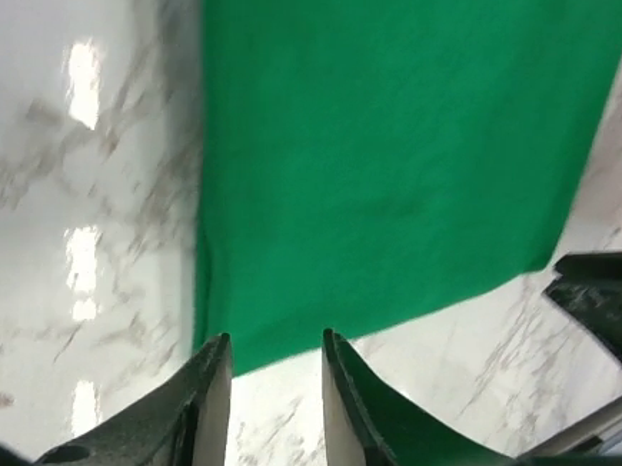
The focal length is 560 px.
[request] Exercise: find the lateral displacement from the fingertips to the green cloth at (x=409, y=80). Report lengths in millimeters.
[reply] right 49 mm
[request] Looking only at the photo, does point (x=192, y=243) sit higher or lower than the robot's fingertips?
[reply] higher
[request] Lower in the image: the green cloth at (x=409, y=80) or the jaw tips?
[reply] the jaw tips
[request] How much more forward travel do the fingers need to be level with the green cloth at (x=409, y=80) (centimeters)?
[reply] 10.2 cm
